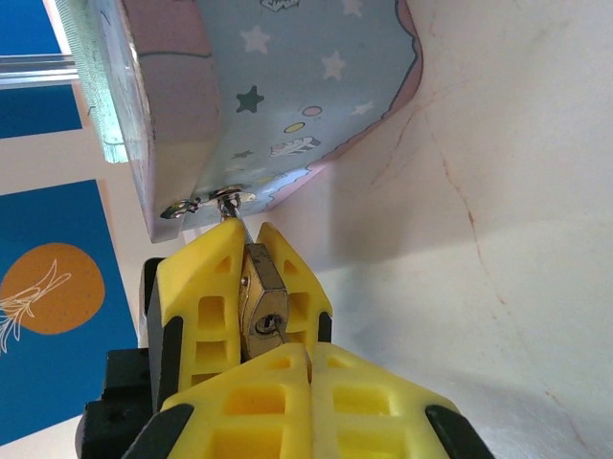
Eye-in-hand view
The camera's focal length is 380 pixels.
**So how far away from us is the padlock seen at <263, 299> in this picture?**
11.0cm.

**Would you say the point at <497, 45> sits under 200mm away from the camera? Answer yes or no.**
Yes.

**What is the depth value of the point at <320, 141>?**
12.6cm.

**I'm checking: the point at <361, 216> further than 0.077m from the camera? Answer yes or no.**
Yes.

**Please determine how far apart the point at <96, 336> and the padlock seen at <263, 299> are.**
69.5cm.

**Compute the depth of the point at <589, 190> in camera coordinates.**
7.3cm.

